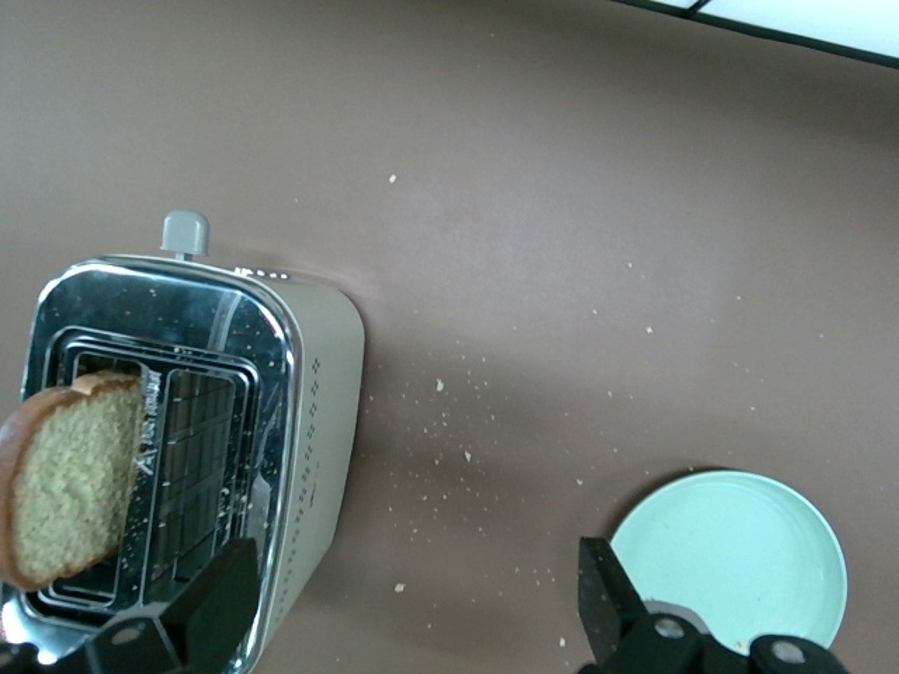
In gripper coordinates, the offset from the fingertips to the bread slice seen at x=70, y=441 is 183 millimetres left, 3 millimetres up and 108 millimetres forward.
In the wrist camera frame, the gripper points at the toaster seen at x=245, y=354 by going up.
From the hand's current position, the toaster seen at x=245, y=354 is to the left.
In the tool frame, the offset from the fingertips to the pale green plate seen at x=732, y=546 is 246 millimetres right, 136 millimetres down and 283 millimetres forward.
